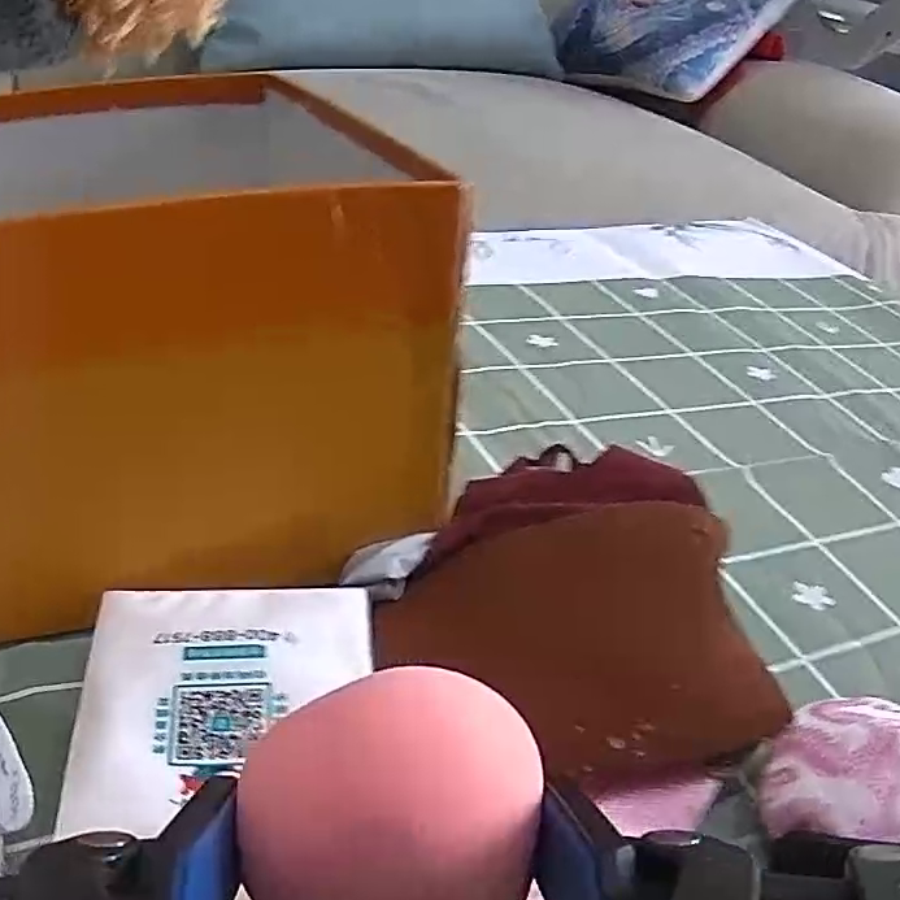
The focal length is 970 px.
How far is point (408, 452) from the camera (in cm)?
25.9
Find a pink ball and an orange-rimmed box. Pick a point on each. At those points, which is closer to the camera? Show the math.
Pink ball: pixel (390, 800), depth ≈ 12.0 cm
Orange-rimmed box: pixel (201, 285), depth ≈ 20.9 cm
Depths: 12.0 < 20.9
Closer: pink ball
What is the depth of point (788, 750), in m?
0.21
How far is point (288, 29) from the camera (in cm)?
94.3
